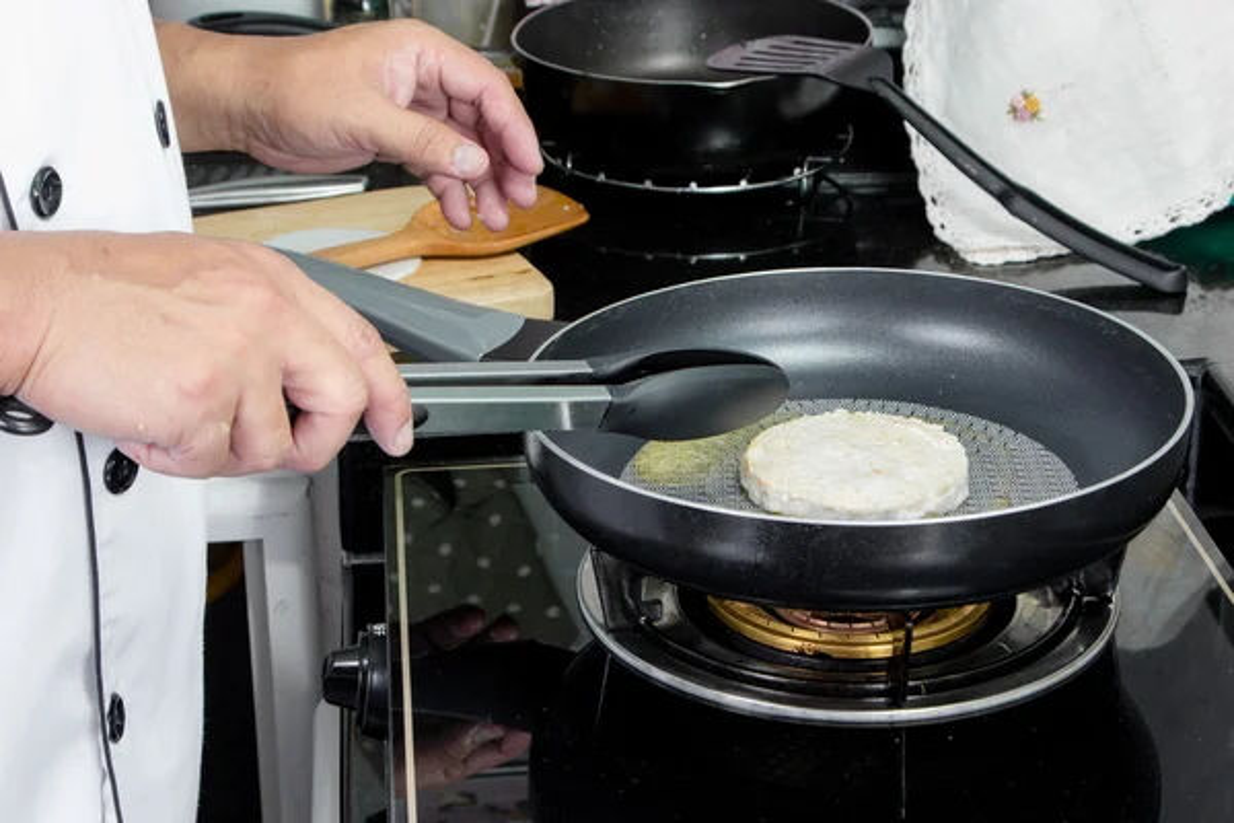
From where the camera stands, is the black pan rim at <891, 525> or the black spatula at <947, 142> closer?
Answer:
The black pan rim
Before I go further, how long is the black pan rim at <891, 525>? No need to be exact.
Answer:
~11 inches
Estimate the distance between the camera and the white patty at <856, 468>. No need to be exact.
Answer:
~44 inches
